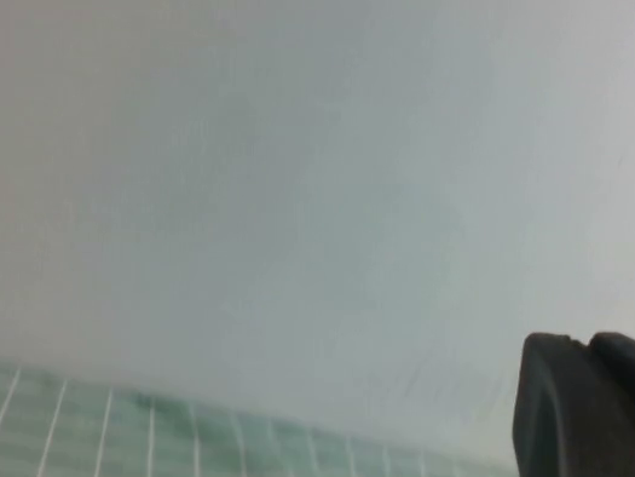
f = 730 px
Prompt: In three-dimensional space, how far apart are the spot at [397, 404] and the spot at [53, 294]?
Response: around 389 mm

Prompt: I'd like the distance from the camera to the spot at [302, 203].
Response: around 681 mm

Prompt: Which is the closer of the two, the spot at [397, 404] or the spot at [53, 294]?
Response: the spot at [53, 294]

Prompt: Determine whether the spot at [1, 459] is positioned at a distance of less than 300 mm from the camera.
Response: no

